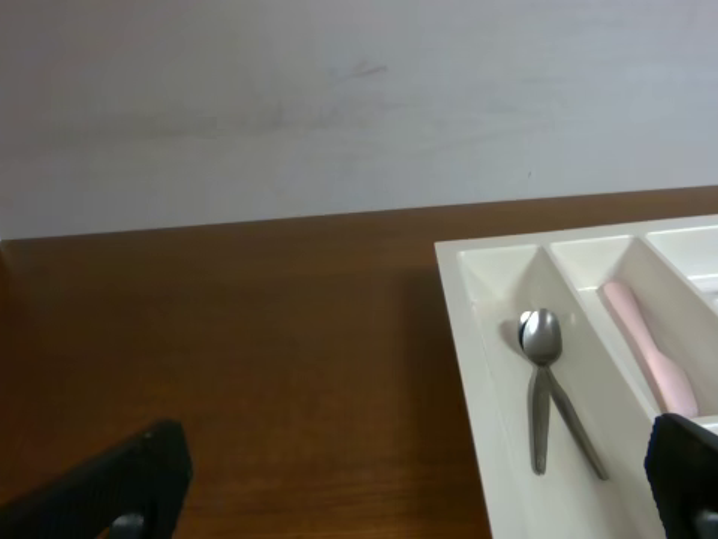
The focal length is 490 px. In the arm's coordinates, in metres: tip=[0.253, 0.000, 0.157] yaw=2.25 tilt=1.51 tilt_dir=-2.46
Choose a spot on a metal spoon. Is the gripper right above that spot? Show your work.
Metal spoon: pixel (537, 336)
Going straight down, the gripper lands: below the picture
Error right in the picture ≈ 0.075 m
Error up in the picture ≈ 0.221 m
Picture right, in the arm's axes = (cos(yaw), sin(yaw)) = (cos(2.25), sin(2.25)) = (-0.628, 0.778)
Picture up, in the arm's axes = (-sin(yaw), cos(yaw)) = (-0.778, -0.628)
Move = error right * picture right + error up * picture up = 0.075 * (-0.628, 0.778) + 0.221 * (-0.778, -0.628) = (-0.219, -0.080) m
Target = tip + move = (0.253, 0.000) + (-0.219, -0.080) = (0.034, -0.080) m
Length of the move = sqrt((-0.219)^2 + (-0.080)^2) = 0.233 m
Lined up (within 0.02 m)? 0.233 >= 0.02, so no
